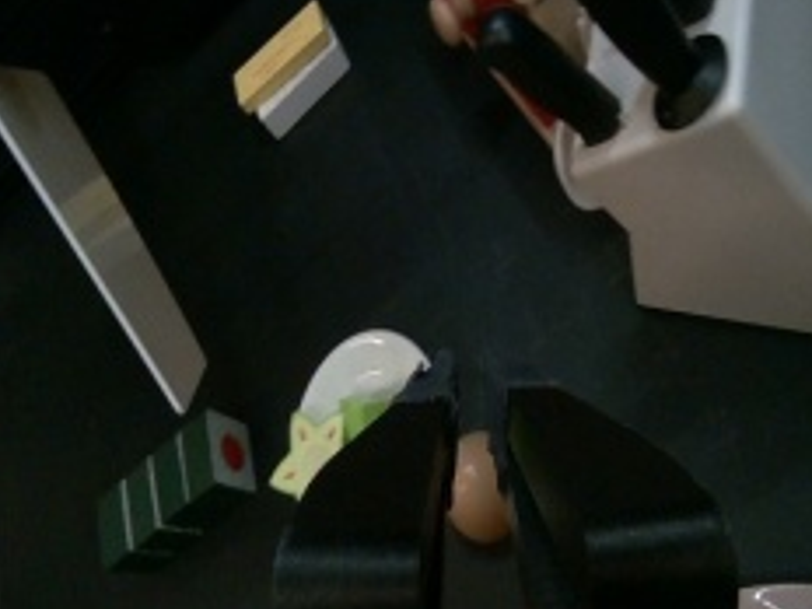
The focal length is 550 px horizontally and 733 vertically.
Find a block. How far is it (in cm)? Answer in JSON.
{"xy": [302, 36], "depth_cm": 39.3}
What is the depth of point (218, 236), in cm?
42.1
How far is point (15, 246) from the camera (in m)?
0.53
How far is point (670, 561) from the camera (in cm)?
7.1
